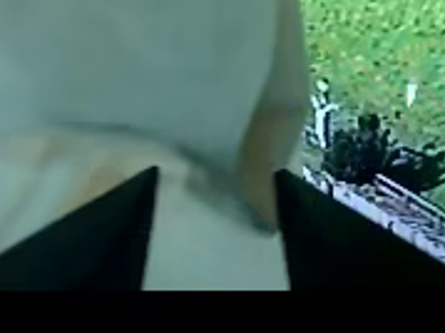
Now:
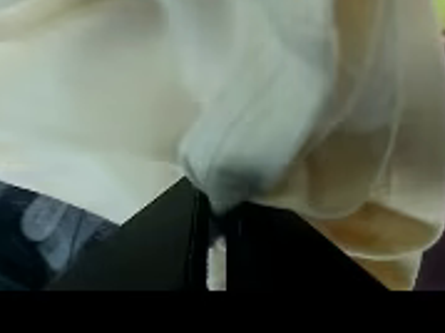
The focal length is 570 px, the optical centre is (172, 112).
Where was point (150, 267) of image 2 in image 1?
on the gripper
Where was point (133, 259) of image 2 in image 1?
on the gripper
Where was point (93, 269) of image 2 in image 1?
on the gripper
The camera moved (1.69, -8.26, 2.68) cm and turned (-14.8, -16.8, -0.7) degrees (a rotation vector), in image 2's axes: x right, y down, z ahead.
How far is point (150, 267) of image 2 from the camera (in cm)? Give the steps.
Match in image 1: it moves with the camera, so can't triangulate
Estimated depth ≈ 11.0 cm
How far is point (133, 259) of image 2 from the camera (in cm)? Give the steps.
Match in image 1: it moves with the camera, so can't triangulate
Estimated depth ≈ 11.4 cm
